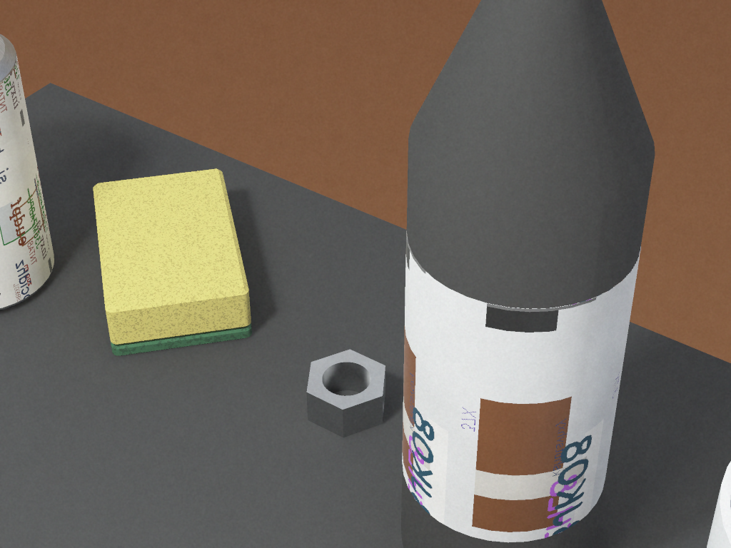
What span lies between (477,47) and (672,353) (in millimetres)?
273

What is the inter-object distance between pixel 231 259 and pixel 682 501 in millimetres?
226

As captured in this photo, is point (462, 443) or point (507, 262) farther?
point (462, 443)

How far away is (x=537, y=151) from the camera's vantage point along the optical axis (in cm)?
40.3

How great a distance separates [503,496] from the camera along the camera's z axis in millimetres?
486

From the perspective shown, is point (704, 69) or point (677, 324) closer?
point (677, 324)

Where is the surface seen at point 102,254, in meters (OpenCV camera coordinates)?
(-0.121, -0.009, 0.647)

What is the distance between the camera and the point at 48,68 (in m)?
2.483

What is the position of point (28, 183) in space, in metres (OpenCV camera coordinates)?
(-0.151, -0.041, 0.634)

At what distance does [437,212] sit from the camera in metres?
0.426

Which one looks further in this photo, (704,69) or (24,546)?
(704,69)

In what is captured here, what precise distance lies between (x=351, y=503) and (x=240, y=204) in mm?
209

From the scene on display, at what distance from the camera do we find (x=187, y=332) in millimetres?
634

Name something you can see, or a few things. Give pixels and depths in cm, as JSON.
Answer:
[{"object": "sponge", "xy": [170, 262], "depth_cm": 64.1}]

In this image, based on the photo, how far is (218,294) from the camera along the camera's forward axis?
625 mm

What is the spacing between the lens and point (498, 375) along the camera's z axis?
1.478ft

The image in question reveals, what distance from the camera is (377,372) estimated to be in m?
0.602

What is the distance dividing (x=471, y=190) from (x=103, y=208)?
0.304m
